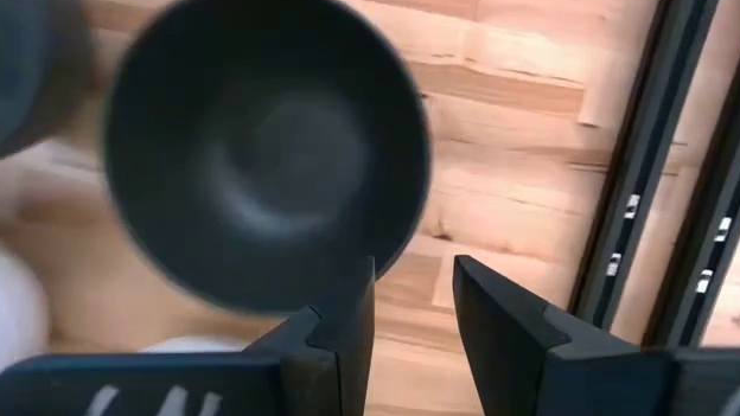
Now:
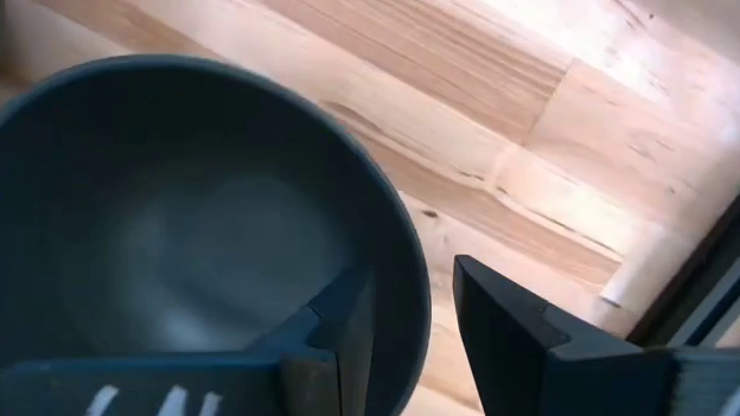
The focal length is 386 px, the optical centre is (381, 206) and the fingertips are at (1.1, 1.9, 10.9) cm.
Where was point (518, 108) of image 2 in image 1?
out of view
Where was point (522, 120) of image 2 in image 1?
[468, 0]
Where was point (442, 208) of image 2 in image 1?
[431, 88]
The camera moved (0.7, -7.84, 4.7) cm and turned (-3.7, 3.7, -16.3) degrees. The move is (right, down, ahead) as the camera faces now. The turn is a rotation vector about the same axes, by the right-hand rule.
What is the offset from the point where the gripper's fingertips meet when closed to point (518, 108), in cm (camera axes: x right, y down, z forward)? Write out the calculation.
In image 1: out of view, so can't triangulate
Depth by eye ≈ 17.2 cm
Right of the camera = (x - centre x) · depth / focal length = (518 - 381) · 17.2 / 386 = 6.1 cm
Down from the camera = (y - centre y) · depth / focal length = (108 - 206) · 17.2 / 386 = -4.4 cm
Offset = (right, down, depth) - fingertips = (6.1, -4.4, 17.2) - (1.1, 1.9, 10.9) = (5.0, -6.3, 6.3) cm
Between the fingers? no
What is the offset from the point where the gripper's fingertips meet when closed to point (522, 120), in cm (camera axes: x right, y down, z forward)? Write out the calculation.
In image 1: (468, 0)
Lens distortion: small
Corrected for the turn = (468, 0) rotated by (3.7, -3.7, 16.3) degrees = (504, 1)
Parallax in y = 1 - 120 = -119 px
Pixels from centre = 1 - 206 = -205 px
Depth = (focal length · move down - pixels from centre · move ahead) / parallax = (386 · (-7.84) - (-205) · 4.7) / (-119) = (-3026.24 - (-963.5)) / (-119) = -2062.74 / (-119) = 17.3 cm
Right of the camera = (x - centre x) · depth / focal length = (522 - 381) · 17.3 / 386 = 6.3 cm
Down from the camera = (y - centre y) · depth / focal length = (120 - 206) · 17.3 / 386 = -3.9 cm
Offset = (right, down, depth) - fingertips = (6.3, -3.9, 17.3) - (1.1, 1.9, 10.9) = (5.2, -5.8, 6.4) cm
Between the fingers? no
